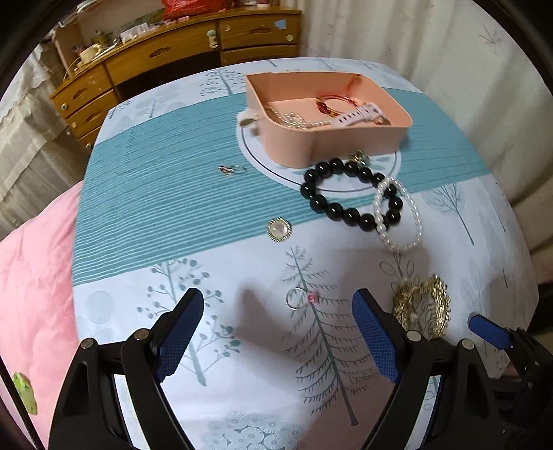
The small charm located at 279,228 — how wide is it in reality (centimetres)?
2.0 centimetres
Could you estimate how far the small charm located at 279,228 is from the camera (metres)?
0.178 metres
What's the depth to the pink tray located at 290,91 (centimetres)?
24.0 centimetres
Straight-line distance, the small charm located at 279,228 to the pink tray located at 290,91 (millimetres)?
199 millimetres
